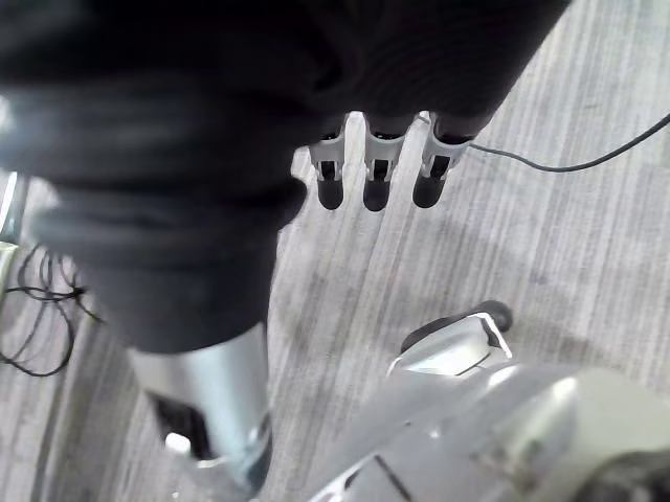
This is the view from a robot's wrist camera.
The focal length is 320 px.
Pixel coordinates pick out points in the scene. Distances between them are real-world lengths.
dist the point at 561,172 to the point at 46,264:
1100 mm
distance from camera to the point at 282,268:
618 mm
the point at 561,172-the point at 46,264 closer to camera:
the point at 561,172
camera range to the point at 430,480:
188 mm
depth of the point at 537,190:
537 mm
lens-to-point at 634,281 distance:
497 mm
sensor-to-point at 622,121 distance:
504 mm
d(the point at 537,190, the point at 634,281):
205 mm
